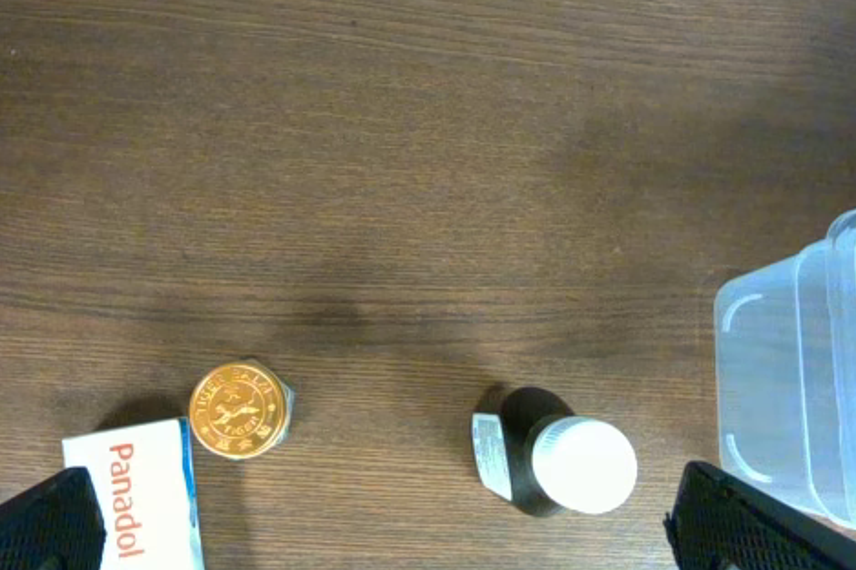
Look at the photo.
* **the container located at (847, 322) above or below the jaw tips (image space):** Above.
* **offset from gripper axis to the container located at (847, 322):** Right 173 mm, then down 37 mm.
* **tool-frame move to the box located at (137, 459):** Left 110 mm, then down 107 mm, then forward 126 mm.
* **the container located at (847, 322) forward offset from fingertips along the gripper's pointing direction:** 123 mm.
